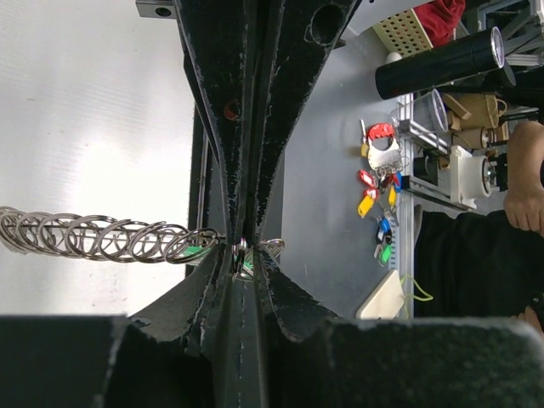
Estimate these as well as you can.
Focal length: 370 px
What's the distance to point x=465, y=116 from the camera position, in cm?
approx. 377.3 centimetres
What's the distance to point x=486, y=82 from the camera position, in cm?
approx. 316.8 centimetres
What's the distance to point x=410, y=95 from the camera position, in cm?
approx. 85.9 centimetres
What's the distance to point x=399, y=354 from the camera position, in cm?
approx. 3.2 centimetres
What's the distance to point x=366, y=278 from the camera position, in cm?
approx. 68.9 centimetres
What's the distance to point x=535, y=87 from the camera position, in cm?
approx. 353.2 centimetres
